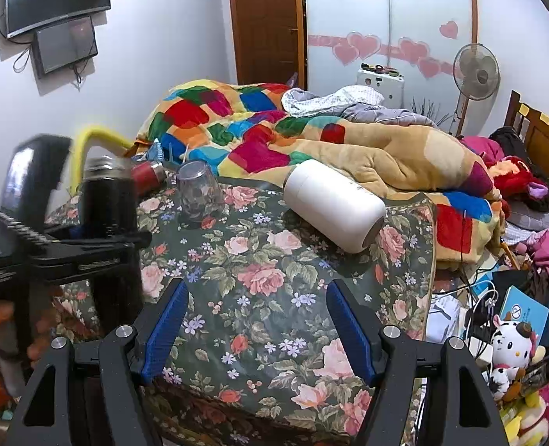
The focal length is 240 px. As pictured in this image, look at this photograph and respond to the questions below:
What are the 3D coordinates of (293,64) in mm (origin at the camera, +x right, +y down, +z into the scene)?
(244, -1750, 2263)

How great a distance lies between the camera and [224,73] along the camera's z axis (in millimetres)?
2417

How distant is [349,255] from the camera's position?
0.323 meters

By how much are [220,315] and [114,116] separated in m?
1.597

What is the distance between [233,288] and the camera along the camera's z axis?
0.969ft

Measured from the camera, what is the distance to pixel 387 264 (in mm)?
333

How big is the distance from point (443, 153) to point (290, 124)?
1.698 feet

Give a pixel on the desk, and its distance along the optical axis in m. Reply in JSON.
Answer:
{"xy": [262, 277], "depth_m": 0.306}

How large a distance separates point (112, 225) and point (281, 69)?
9.122ft

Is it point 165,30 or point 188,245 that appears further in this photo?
point 165,30

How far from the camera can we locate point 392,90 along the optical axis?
54.98 inches

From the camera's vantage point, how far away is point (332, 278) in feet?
0.986

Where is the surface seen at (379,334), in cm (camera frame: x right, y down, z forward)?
(3.8, 3.9, 7.4)

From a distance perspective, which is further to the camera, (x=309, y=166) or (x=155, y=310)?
(x=309, y=166)

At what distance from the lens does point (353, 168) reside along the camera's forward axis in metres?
0.613

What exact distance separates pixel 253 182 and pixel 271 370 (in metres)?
0.438

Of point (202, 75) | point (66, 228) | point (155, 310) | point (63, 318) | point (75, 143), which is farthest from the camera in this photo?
point (202, 75)

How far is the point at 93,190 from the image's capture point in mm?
171
